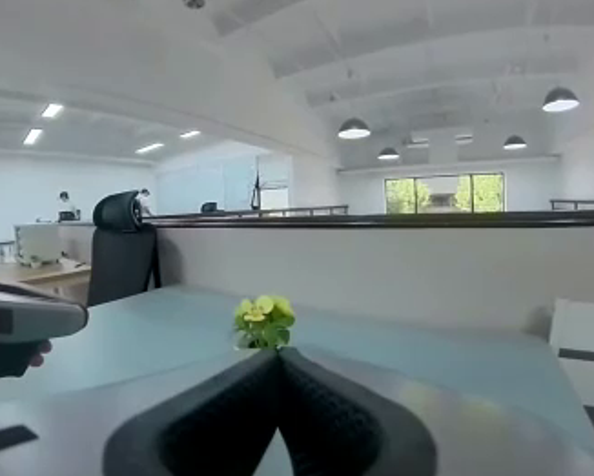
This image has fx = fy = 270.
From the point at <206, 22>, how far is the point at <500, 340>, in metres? 4.45 metres.
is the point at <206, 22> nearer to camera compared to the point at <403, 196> Yes.
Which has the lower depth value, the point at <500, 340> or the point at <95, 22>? The point at <500, 340>.
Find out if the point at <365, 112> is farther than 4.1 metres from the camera Yes.
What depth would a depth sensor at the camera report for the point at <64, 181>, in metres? 4.23 metres.
